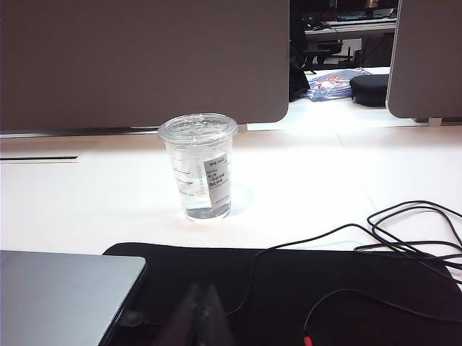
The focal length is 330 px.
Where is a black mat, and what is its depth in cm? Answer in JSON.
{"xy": [303, 295], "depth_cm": 30.0}
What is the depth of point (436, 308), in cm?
27.8
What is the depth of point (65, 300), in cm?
29.1
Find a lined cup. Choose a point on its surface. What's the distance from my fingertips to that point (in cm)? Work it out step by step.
Where the fingertips would meet: at (204, 299), depth: about 9.6 cm
Lined cup: at (200, 168), depth: about 38.4 cm
Ahead = object depth - fingertip depth = 38.4 - 9.6 = 28.8 cm
Right of the fingertips: about -3.2 cm
Down from the fingertips: about -4.1 cm
Distance = sqrt(ahead^2 + right^2 + down^2) = sqrt(28.8^2 + (-3.2)^2 + (-4.1)^2) = 29.3 cm
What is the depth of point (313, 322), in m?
0.27
